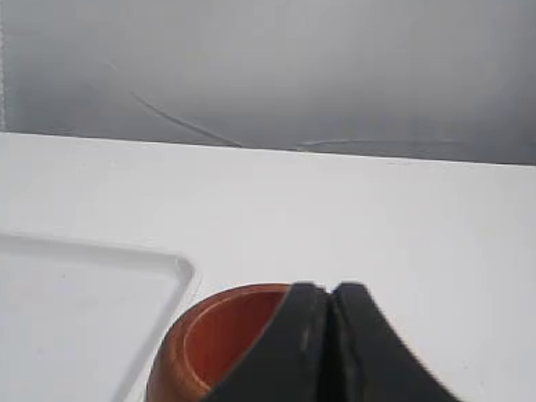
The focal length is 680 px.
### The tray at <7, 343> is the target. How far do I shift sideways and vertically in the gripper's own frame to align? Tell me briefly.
Move the gripper 189 mm left and 168 mm down.

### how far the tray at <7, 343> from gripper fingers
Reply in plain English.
Straight-line range from the fingertips to the tray at <7, 343>: 363 mm.

